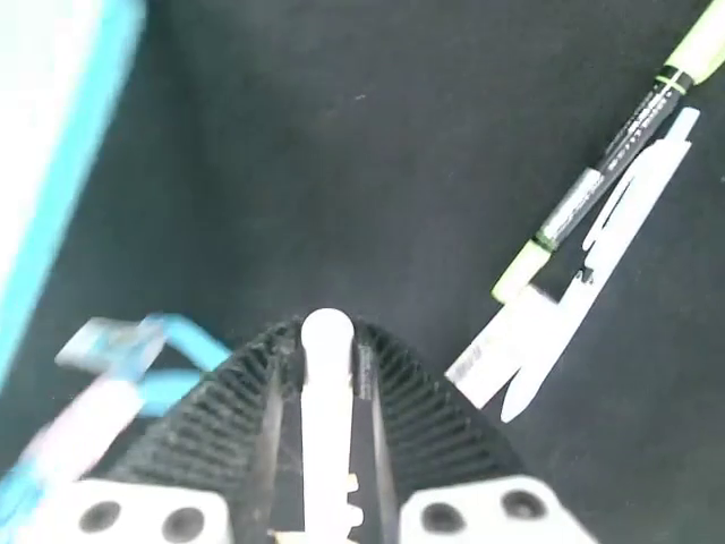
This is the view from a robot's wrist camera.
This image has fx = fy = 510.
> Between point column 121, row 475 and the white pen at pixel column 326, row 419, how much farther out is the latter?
5 cm
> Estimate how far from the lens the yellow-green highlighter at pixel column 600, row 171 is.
20 cm
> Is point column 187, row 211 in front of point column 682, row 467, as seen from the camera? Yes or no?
yes
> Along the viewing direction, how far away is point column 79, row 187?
21 cm
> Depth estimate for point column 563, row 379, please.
24 cm
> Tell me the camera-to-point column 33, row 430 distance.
26 cm
